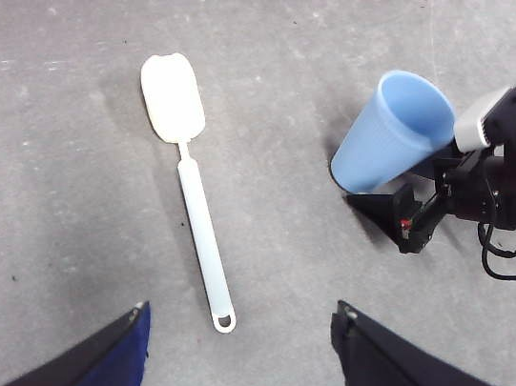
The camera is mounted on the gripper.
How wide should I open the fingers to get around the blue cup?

70 mm

